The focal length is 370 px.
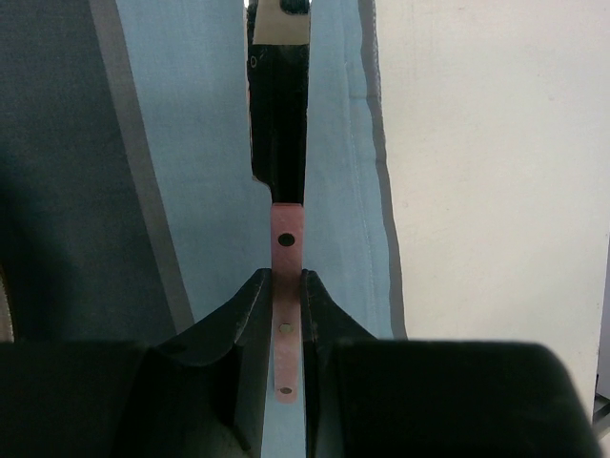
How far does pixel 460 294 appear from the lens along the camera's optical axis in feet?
0.81

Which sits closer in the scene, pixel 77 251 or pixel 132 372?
pixel 132 372

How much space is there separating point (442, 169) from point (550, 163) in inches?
4.12

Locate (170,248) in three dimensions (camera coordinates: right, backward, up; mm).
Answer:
(-55, -156, -6)

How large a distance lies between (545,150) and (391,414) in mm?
289

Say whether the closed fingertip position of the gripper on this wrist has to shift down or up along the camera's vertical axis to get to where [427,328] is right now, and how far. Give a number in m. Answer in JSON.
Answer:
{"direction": "down", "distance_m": 0.043}

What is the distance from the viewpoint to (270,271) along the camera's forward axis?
0.457 ft

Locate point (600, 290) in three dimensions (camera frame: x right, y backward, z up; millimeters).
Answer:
(266, -327, -49)

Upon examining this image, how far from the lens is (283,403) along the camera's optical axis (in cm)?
17.6

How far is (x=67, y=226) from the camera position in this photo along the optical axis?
0.449 ft

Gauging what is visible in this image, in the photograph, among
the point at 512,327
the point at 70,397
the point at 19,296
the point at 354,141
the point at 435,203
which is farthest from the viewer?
the point at 512,327

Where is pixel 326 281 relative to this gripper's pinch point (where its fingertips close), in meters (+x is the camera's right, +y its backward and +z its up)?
(0.019, -0.046, -0.007)

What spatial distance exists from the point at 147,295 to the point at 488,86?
0.723 feet

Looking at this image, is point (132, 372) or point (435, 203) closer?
point (132, 372)

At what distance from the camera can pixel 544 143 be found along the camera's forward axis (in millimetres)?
254

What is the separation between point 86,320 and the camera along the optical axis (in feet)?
0.48

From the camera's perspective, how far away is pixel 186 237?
0.517 ft

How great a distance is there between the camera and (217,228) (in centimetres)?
16.3

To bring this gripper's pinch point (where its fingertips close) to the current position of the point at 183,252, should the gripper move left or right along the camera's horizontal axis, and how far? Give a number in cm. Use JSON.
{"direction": "left", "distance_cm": 4.5}

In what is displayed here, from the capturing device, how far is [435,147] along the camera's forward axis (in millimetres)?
212

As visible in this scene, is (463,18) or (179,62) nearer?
(179,62)

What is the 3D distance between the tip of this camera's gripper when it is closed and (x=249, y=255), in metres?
0.03

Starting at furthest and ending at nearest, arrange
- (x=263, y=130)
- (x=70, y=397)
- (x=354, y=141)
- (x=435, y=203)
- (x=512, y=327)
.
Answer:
(x=512, y=327) → (x=435, y=203) → (x=354, y=141) → (x=263, y=130) → (x=70, y=397)

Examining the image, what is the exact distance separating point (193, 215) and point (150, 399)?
0.13 m

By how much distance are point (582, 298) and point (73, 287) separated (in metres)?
0.37

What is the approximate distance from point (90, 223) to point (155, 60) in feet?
0.22

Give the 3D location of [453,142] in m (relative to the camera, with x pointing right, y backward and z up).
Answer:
(0.089, -0.217, 0.054)
